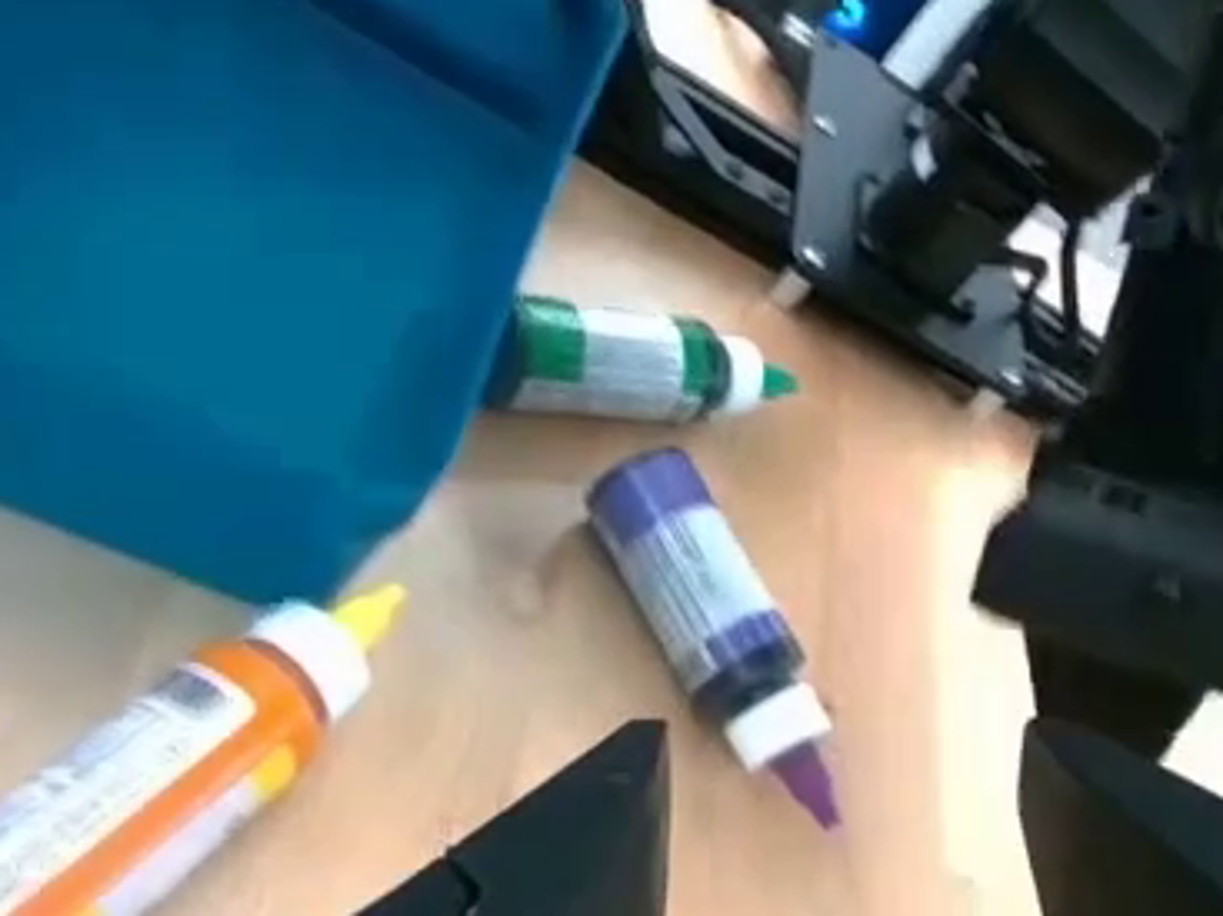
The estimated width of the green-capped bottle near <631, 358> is 35 mm.
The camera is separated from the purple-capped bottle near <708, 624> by 308 mm.
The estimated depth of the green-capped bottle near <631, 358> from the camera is 341 mm.
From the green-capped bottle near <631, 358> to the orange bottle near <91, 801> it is 201 mm.
